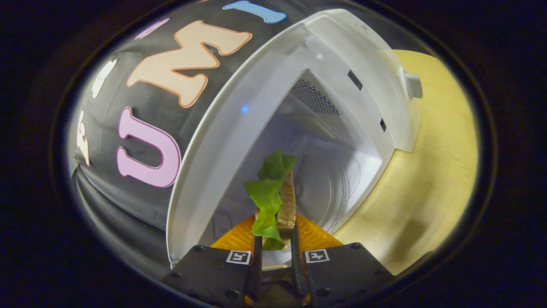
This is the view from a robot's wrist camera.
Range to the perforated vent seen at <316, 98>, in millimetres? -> 126 millimetres.
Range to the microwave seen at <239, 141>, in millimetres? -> 73 millimetres.
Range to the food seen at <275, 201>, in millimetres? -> 106 millimetres.
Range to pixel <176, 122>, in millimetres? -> 326 millimetres.
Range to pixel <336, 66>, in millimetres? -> 78 millimetres.
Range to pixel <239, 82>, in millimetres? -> 60 millimetres.
